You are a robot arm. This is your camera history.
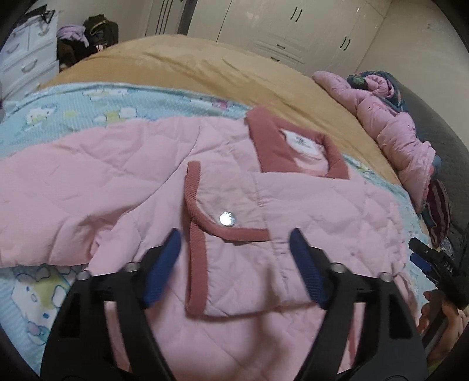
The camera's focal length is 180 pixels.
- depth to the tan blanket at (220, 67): 556 millimeters
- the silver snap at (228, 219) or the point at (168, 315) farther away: the silver snap at (228, 219)
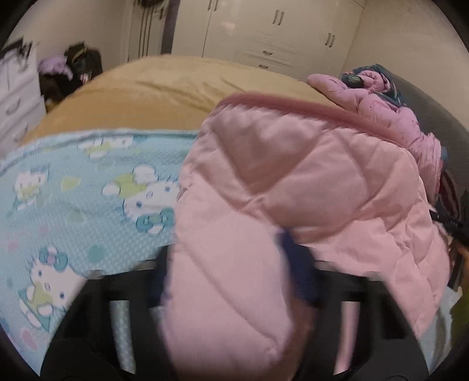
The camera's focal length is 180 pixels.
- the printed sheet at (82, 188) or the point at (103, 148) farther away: the point at (103, 148)
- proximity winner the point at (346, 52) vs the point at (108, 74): the point at (108, 74)
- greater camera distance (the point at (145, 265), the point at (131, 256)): the point at (131, 256)
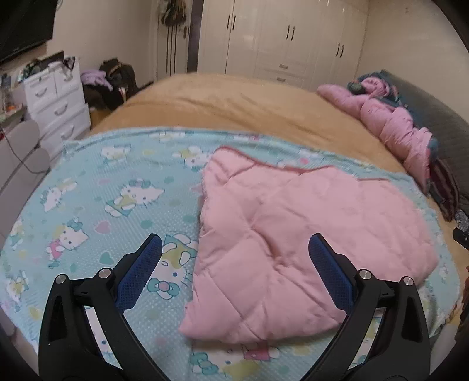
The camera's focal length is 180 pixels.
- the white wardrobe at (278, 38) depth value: 1719 millimeters
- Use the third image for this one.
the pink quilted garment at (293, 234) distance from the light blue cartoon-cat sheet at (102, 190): 370 millimeters
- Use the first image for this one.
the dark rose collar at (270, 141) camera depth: 256 millimeters
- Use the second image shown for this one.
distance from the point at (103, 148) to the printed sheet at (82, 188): 85 millimeters
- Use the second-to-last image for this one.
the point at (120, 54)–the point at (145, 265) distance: 3219 millimeters
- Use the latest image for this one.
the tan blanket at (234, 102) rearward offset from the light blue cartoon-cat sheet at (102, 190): 486 millimeters
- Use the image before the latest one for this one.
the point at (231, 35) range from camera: 1575 millimeters
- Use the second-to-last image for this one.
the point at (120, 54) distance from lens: 1802 millimeters
